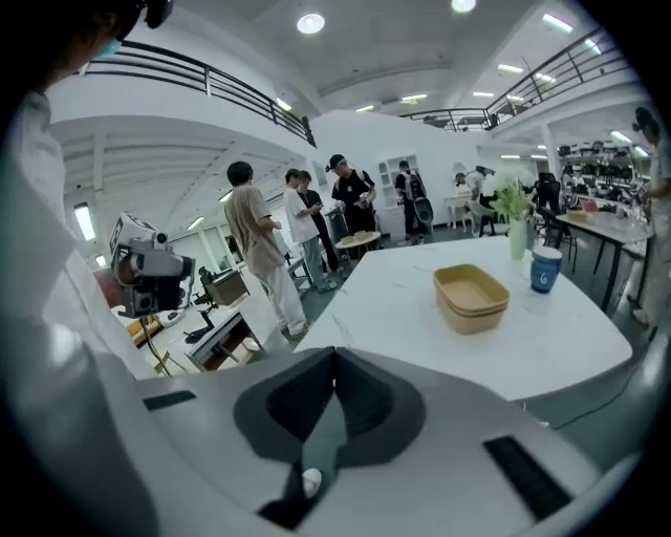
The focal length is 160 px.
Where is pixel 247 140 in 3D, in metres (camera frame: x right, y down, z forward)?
(-1.241, -1.776, 1.629)

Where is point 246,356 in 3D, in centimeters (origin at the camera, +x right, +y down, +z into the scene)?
(-97.0, 92.9, 141.3)

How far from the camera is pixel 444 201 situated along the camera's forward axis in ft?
10.33

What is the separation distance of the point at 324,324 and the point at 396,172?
154.16 inches

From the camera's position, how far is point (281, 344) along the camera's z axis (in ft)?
4.74

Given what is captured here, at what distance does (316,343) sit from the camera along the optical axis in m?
0.33

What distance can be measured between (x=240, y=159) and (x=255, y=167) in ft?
2.10

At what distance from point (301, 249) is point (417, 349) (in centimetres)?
198.6

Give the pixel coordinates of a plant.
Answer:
(516,226)

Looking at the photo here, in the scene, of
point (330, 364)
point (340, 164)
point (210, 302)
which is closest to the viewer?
point (330, 364)

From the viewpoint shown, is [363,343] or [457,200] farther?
[457,200]

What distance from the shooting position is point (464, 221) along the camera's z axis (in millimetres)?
2852

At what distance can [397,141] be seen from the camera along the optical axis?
2.88 metres

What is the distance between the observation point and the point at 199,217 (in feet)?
12.09

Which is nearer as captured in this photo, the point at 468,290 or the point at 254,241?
the point at 468,290

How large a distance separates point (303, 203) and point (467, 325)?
2.03 m

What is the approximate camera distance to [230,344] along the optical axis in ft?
4.20

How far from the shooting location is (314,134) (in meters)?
3.49
